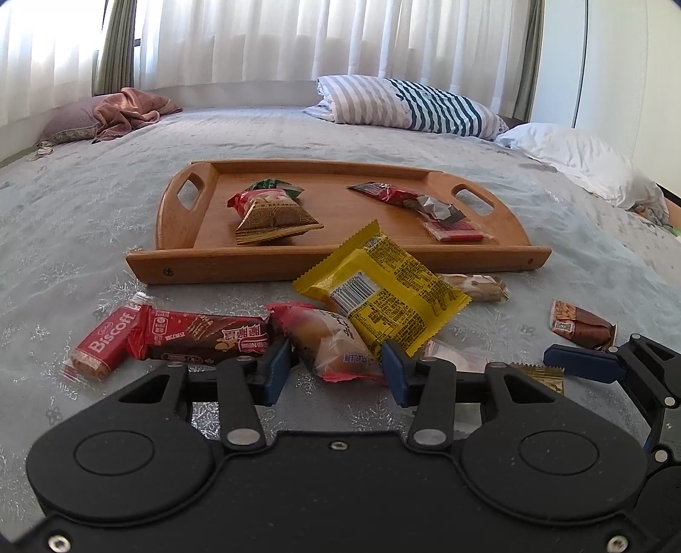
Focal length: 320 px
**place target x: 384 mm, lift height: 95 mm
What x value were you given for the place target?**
384 mm

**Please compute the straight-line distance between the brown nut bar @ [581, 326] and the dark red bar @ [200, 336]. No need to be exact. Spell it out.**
two hundred sixty-seven millimetres

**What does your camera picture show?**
A black gripper with blue tips faces a bed where wrapped snacks lie in and around a wooden tray with handles, with pillows and pale curtains behind.

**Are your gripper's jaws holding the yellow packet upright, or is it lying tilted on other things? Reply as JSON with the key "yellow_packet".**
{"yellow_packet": "lying tilted"}

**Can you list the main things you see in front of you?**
Tray, wrapped snacks, bed, pillows, curtains, black gripper

